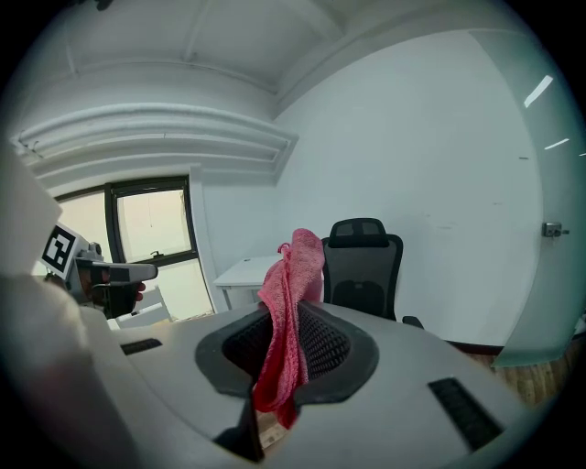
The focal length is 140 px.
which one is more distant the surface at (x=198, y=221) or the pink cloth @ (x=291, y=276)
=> the surface at (x=198, y=221)
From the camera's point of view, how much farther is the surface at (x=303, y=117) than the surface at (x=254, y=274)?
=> 0.252 m
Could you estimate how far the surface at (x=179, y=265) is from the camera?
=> 1.249 m
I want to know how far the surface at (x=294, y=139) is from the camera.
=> 1.391 m
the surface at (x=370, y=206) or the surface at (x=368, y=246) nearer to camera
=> the surface at (x=368, y=246)
